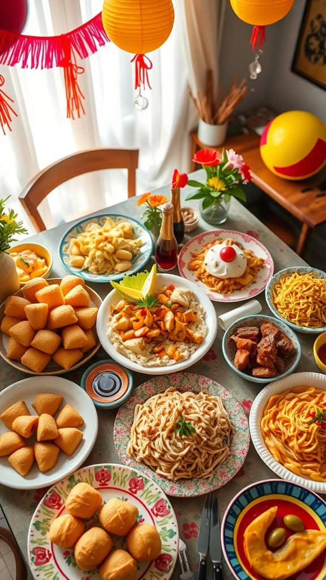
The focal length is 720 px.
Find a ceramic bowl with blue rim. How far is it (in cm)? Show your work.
Position in the image: (100, 220)
Edge pixels: (59, 251), (153, 244)
Size in the image = sqrt((153 - 59)^2 + (251 - 244)^2) = 94 px
True size ≈ 23.8 cm
Distance from the camera = focal length * true size / size in the image = 720 * 23.8 / 94 = 182.3 cm
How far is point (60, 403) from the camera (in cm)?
153.3
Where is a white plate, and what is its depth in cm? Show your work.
Position in the image: (164, 369)
Edge pixels: (98, 337), (215, 319)
Size in the image = sqrt((215 - 98)^2 + (337 - 319)^2) = 118 px
True size ≈ 26.8 cm
Distance from the camera = focal length * true size / size in the image = 720 * 26.8 / 118 = 163.5 cm
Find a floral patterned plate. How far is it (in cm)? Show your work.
Position in the image: (195, 387)
Edge pixels: (127, 402), (241, 463)
Size in the image = sqrt((241 - 127)^2 + (463 - 402)^2) = 129 px
True size ≈ 27.0 cm
Distance from the camera = focal length * true size / size in the image = 720 * 27.0 / 129 = 150.7 cm
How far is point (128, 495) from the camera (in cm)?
140.8
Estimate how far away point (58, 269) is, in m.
1.805
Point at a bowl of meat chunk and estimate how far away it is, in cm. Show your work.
Position in the image: (261, 348)
Edge pixels: (223, 338), (300, 358)
Size in the image = sqrt((300 - 223)^2 + (358 - 338)^2) = 80 px
True size ≈ 17.6 cm
Distance from the camera = focal length * true size / size in the image = 720 * 17.6 / 80 = 158.4 cm
